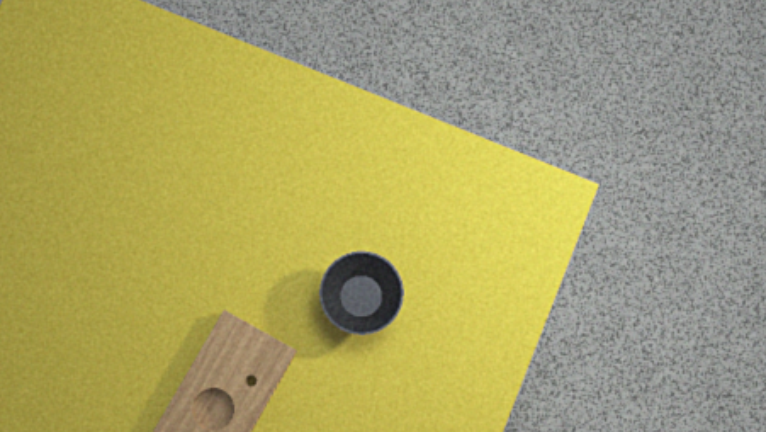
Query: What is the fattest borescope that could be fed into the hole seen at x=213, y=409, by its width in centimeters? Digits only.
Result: 4.1
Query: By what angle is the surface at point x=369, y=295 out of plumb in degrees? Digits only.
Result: 90
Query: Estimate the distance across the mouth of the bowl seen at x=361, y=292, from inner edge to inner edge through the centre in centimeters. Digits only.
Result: 7.6
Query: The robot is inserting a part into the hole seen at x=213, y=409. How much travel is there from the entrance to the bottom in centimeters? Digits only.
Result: 1.5
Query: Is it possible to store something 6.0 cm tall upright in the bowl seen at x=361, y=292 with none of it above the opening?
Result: no
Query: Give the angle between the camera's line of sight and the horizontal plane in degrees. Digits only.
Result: 77
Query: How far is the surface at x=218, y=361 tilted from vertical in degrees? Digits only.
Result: 90
